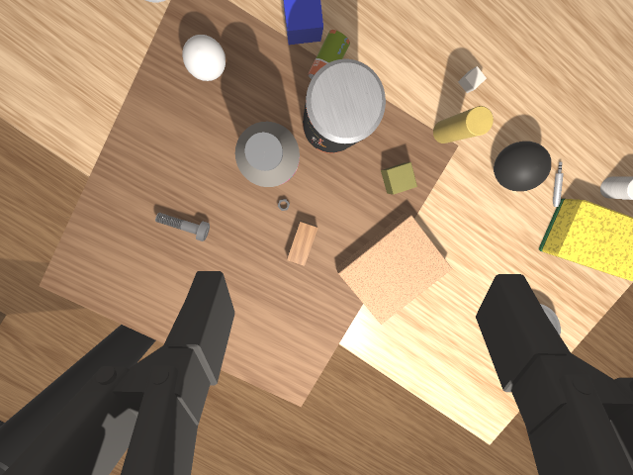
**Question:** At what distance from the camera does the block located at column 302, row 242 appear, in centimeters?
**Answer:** Close to 39.8 centimeters.

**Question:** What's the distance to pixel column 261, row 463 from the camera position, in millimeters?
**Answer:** It's 1342 millimeters away.

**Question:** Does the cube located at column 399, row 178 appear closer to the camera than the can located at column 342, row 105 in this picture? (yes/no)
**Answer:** no

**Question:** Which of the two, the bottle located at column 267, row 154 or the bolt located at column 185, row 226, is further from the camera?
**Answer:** It's the bolt.

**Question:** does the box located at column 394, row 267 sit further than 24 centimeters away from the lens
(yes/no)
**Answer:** yes

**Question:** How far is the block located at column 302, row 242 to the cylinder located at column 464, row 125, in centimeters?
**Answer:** The distance is about 21.0 centimeters.

